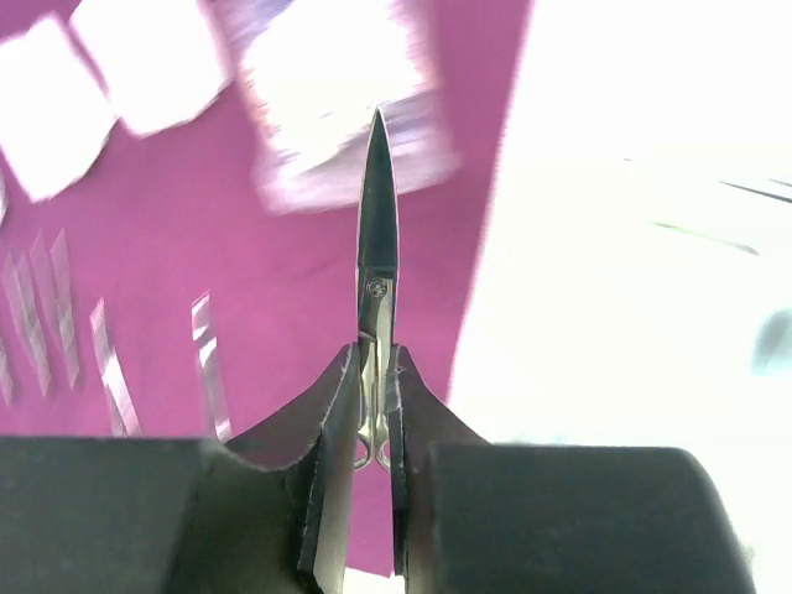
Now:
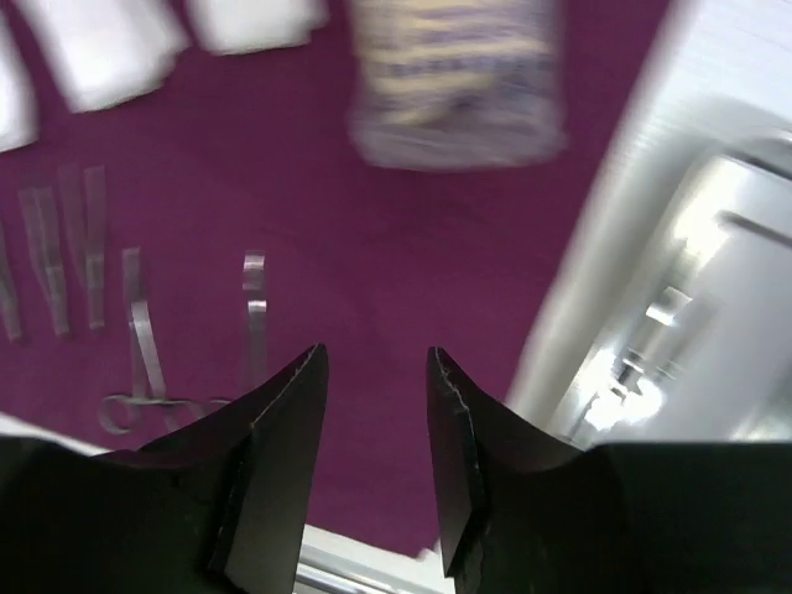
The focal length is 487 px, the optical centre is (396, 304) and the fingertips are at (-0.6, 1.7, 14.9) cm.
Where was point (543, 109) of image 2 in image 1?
[432, 133]
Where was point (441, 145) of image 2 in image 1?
[336, 186]
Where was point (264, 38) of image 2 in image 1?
[172, 121]
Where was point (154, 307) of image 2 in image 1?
[121, 355]
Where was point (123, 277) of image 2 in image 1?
[92, 334]
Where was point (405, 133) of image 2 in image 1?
[301, 181]
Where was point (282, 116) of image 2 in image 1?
[198, 182]
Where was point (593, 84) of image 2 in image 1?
[475, 103]
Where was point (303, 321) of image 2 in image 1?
[249, 357]
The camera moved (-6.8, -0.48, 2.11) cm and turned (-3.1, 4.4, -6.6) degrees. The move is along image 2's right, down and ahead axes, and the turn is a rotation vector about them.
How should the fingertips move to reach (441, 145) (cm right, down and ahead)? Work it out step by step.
In image 1: (336, 186)
Lens distortion: small
Without the rotation = (336, 186) rotated by (3.1, -4.4, 6.6) degrees = (312, 148)
Shift in x = 312 - 441 = -129 px
Pixels from centre = 312 - 396 = -84 px
Depth = (focal length * move right - pixels from centre * move ahead) / shift = (487 * (-6.8) - (-84) * 2.11) / (-129) = (-3311.6 - (-177.24)) / (-129) = -3134.36 / (-129) = 24.3 cm
Right of the camera = (x - centre x) * depth / focal length = (441 - 396) * 24.3 / 487 = 2.2 cm
Down from the camera = (y - centre y) * depth / focal length = (145 - 304) * 24.3 / 487 = -7.9 cm
Offset = (right, down, depth) - fingertips = (2.2, -7.9, 24.3) - (-0.6, 1.7, 14.9) = (2.8, -9.6, 9.4) cm
Would closing now pinch that exact spot? no
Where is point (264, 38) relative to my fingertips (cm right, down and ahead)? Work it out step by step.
In image 1: (172, 121)
Lens distortion: small
Without the rotation = (172, 121) rotated by (3.1, -4.4, 6.6) degrees = (145, 54)
Shift in x = 145 - 264 = -119 px
Pixels from centre = 145 - 396 = -251 px
Depth = (focal length * move right - pixels from centre * move ahead) / shift = (487 * (-6.8) - (-251) * 2.11) / (-119) = (-3311.6 - (-529.61)) / (-119) = -2781.99 / (-119) = 23.4 cm
Right of the camera = (x - centre x) * depth / focal length = (264 - 396) * 23.4 / 487 = -6.3 cm
Down from the camera = (y - centre y) * depth / focal length = (38 - 304) * 23.4 / 487 = -12.8 cm
Offset = (right, down, depth) - fingertips = (-6.3, -12.8, 23.4) - (-0.6, 1.7, 14.9) = (-5.7, -14.5, 8.5) cm
Would closing now pinch that exact spot? no
